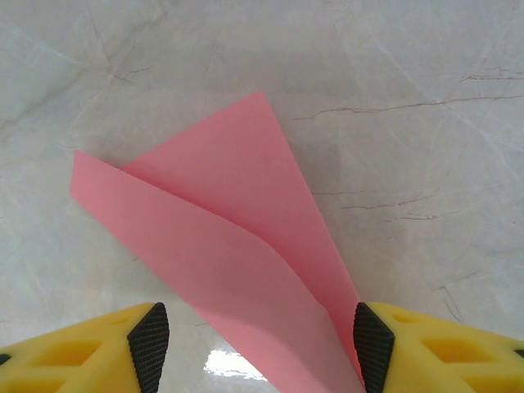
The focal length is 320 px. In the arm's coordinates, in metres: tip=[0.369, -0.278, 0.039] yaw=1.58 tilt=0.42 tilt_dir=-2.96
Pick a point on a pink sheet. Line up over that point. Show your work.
Pink sheet: at (215, 208)
Going straight down, the gripper lands at: (263, 300)
Gap right in the picture ≈ -0.016 m
Gap up in the picture ≈ 0.030 m
Picture right, in the arm's axes = (cos(yaw), sin(yaw)) = (cos(1.58), sin(1.58)) = (-0.009, 1.000)
Picture up, in the arm's axes = (-sin(yaw), cos(yaw)) = (-1.000, -0.009)
Move = gap right × picture right + gap up × picture up = -0.016 × (-0.009, 1.000) + 0.030 × (-1.000, -0.009) = (-0.030, -0.016) m
New position = tip + move = (0.369, -0.278) + (-0.030, -0.016) = (0.339, -0.294) m
Distance to move = √((-0.030)² + (-0.016)²) = 0.034 m
Lined up before moving (within 0.02 m)? 0.034 ≥ 0.02, so no
